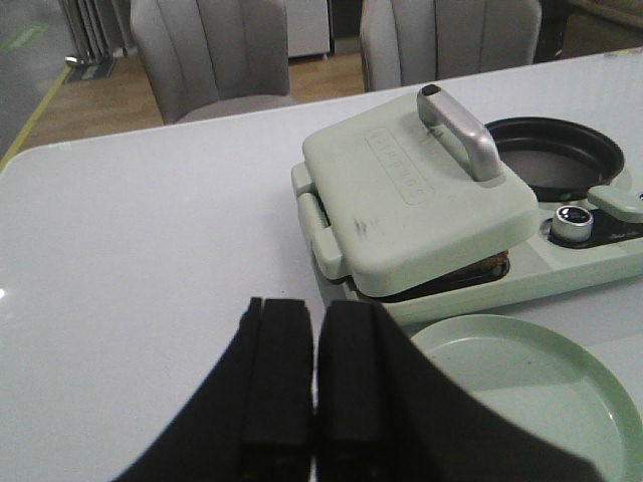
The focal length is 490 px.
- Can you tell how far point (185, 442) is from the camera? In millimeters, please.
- 67 mm or so.
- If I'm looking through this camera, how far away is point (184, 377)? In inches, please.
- That's 17.4 in.
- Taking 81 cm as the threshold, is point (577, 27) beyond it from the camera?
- Yes.
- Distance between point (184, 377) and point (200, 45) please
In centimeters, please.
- ~140.7 cm
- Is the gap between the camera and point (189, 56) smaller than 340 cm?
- Yes.
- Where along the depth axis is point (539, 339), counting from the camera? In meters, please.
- The camera is 0.425 m from point (539, 339).
